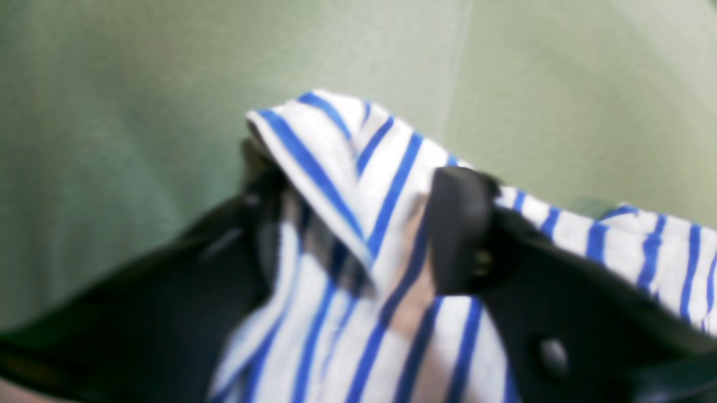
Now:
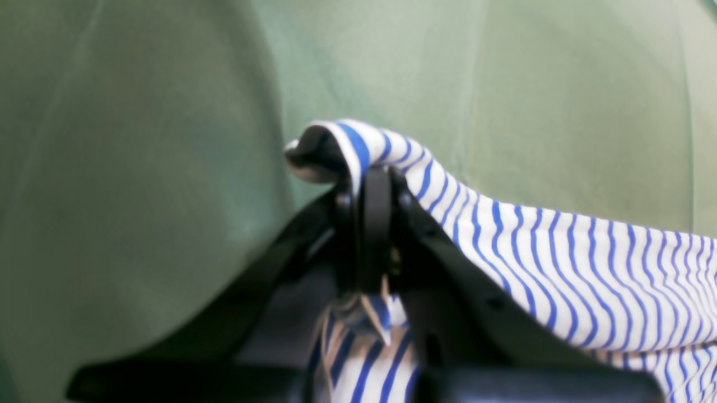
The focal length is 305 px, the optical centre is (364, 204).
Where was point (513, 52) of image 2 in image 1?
[514, 102]
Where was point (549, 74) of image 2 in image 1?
[568, 134]
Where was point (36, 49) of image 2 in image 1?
out of view
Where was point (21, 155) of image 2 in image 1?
out of view
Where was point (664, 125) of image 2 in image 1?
out of view
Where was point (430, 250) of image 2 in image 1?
on the gripper
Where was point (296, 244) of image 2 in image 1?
on the gripper
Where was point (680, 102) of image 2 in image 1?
out of view
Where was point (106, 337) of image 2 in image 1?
out of view
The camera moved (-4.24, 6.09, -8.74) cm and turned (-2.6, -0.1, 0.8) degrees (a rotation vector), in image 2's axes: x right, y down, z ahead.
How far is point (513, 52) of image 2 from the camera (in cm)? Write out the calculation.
In image 1: (514, 102)
Lens distortion: small
With the camera's turn undone = (514, 102) rotated by (2.6, 0.1, -0.8) degrees = (516, 84)
Parallax in y = 84 - 52 = 32 px
Pixels from centre = 84 - 204 = -120 px
Depth = (focal length * move down - pixels from centre * move ahead) / parallax = (305 * 6.09 - (-120) * (-8.74)) / 32 = (1857.45 - 1048.8) / 32 = 808.65 / 32 = 25.3 cm
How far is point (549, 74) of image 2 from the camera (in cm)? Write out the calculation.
In image 1: (568, 134)
Lens distortion: small
With the camera's turn undone = (568, 134) rotated by (2.6, 0.1, -0.8) degrees = (570, 116)
Parallax in y = 116 - 74 = 42 px
Pixels from centre = 116 - 204 = -88 px
Depth = (focal length * move down - pixels from centre * move ahead) / parallax = (305 * 6.09 - (-88) * (-8.74)) / 42 = (1857.45 - 769.12) / 42 = 1088.33 / 42 = 25.9 cm
